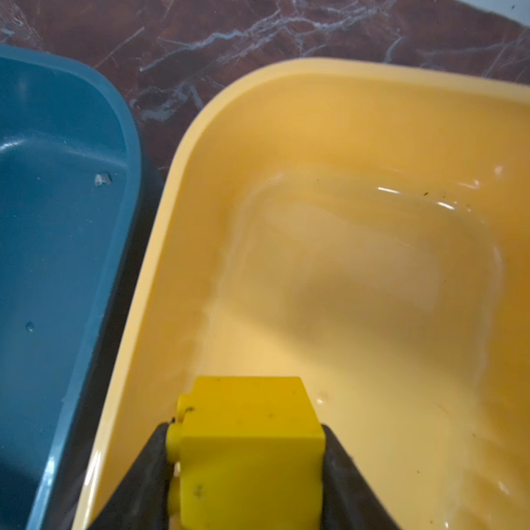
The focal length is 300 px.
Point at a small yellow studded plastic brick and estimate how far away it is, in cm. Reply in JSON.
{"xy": [246, 413], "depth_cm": 8.4}
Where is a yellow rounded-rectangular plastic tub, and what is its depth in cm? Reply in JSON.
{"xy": [422, 75], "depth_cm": 10.2}
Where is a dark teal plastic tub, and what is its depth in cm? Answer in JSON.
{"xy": [32, 275], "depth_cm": 18.6}
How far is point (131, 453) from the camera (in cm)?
11.8
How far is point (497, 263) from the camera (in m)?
0.144
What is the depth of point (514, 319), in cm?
13.5
